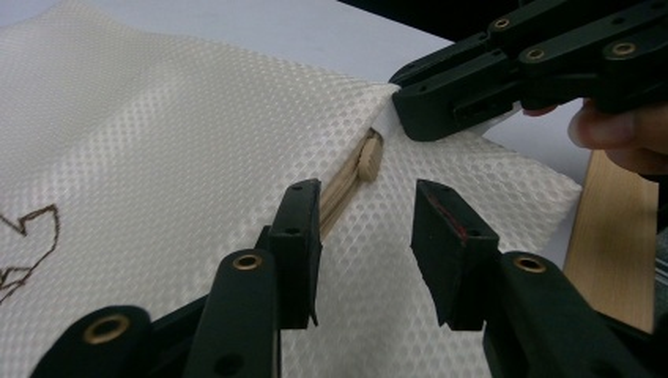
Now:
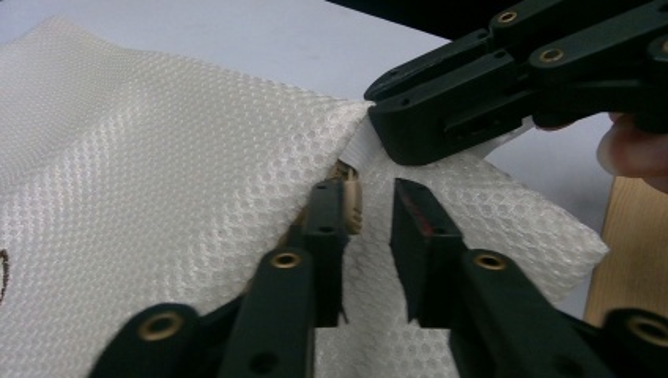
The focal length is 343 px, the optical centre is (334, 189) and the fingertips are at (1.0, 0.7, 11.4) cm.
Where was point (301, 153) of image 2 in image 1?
[335, 128]
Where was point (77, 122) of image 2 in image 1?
[109, 98]
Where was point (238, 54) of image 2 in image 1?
[253, 42]
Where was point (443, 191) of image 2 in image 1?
[455, 166]
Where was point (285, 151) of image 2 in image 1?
[322, 127]
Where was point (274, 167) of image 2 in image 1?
[313, 139]
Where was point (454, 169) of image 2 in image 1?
[459, 144]
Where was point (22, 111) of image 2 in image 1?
[48, 85]
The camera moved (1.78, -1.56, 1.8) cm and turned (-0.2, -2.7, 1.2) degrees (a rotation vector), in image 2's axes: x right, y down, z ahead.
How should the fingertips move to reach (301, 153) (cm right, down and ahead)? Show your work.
Match in image 1: (335, 128)
Lens distortion: small
Corrected for the turn = (335, 128) rotated by (0.2, 2.7, -1.2) degrees = (350, 127)
Disparity in x = 350 − 301 = 49 px
Pixels from centre = 350 − 334 = 16 px
Depth = (focal length × move right − pixels from centre × move ahead) / disparity = (343 × 1.78 − 16 × 1.8) / 49 = (610.54 − 28.8) / 49 = 581.74 / 49 = 11.9 cm
Right of the camera = (x − centre x) × depth / focal length = (301 − 334) × 11.9 / 343 = -1.1 cm
Down from the camera = (y − centre y) × depth / focal length = (153 − 189) × 11.9 / 343 = -1.2 cm
From the fingertips = (right, down, depth) − fingertips = (-1.1, -1.2, 11.9) − (1.0, 0.7, 11.4) = (-2.1, -1.9, 0.5) cm
Between the fingers? maybe
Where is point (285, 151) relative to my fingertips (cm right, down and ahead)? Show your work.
Match in image 1: (322, 127)
Lens distortion: small
Corrected for the turn = (322, 127) rotated by (0.2, 2.7, -1.2) degrees = (337, 126)
Disparity in x = 337 − 285 = 52 px
Pixels from centre = 337 − 334 = 3 px
Depth = (focal length × move right − pixels from centre × move ahead) / disparity = (343 × 1.78 − 3 × 1.8) / 52 = (610.54 − 5.4) / 52 = 605.14 / 52 = 11.6 cm
Right of the camera = (x − centre x) × depth / focal length = (285 − 334) × 11.6 / 343 = -1.7 cm
Down from the camera = (y − centre y) × depth / focal length = (151 − 189) × 11.6 / 343 = -1.3 cm
From the fingertips = (right, down, depth) − fingertips = (-1.7, -1.3, 11.6) − (1.0, 0.7, 11.4) = (-2.7, -2.0, 0.2) cm
Between the fingers? no
